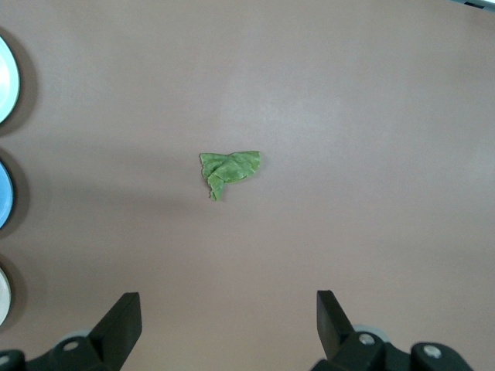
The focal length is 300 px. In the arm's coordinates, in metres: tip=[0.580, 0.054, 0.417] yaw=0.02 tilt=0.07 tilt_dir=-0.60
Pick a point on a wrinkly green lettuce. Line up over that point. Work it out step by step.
Wrinkly green lettuce: pixel (228, 171)
Spot straight below the gripper: (228, 183)
Gap right in the picture: about 0.000 m
Gap up in the picture: about 0.025 m
Picture right, in the arm's axes = (cos(yaw), sin(yaw)) = (cos(0.02), sin(0.02)) = (1.000, 0.020)
Picture up, in the arm's axes = (-sin(yaw), cos(yaw)) = (-0.020, 1.000)
Move = gap right * picture right + gap up * picture up = 0.000 * (1.000, 0.020) + 0.025 * (-0.020, 1.000) = (-0.001, 0.025) m
Target = tip + move = (0.580, 0.054) + (-0.001, 0.025) = (0.579, 0.079) m
Length of the move = sqrt((-0.001)^2 + 0.025^2) = 0.025 m
Lined up to begin with (within 0.02 m)? 0.025 >= 0.02, so no
